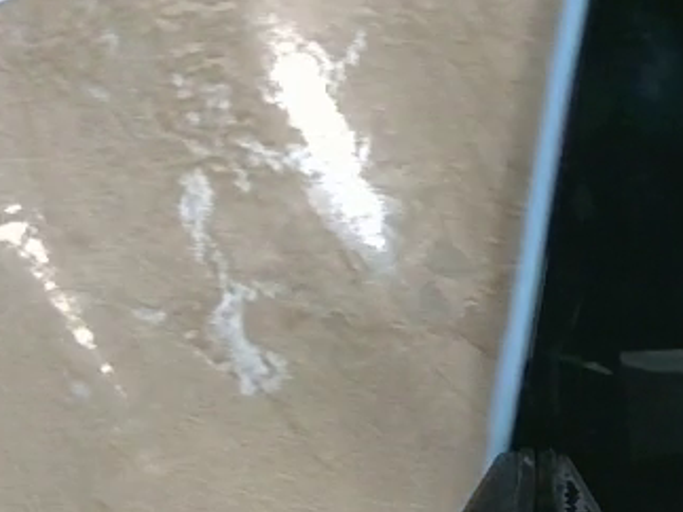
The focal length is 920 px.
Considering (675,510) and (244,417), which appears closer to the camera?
(675,510)

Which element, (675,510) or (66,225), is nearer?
(675,510)

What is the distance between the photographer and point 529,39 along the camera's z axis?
0.153 meters

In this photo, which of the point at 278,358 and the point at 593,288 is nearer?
the point at 593,288

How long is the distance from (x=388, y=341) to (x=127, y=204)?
0.158 feet

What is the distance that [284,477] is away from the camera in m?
0.167

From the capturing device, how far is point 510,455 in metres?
0.138

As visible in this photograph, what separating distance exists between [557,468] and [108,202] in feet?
0.284

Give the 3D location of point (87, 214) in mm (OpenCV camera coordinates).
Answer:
(-40, -6, 166)

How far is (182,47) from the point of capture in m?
0.161

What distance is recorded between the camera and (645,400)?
0.145m

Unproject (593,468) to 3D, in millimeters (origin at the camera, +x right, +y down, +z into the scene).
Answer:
(42, 35, 147)

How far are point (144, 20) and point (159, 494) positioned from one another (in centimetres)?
8.0

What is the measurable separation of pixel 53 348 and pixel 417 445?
0.064 meters

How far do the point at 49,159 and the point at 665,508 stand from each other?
0.385 feet

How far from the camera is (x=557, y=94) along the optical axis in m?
0.141

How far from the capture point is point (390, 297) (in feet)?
0.529

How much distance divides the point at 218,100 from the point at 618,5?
0.066 m

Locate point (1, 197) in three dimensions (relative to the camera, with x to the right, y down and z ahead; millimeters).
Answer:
(-54, -9, 168)

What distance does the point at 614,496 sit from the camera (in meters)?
0.147

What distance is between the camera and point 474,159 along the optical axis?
15.7cm
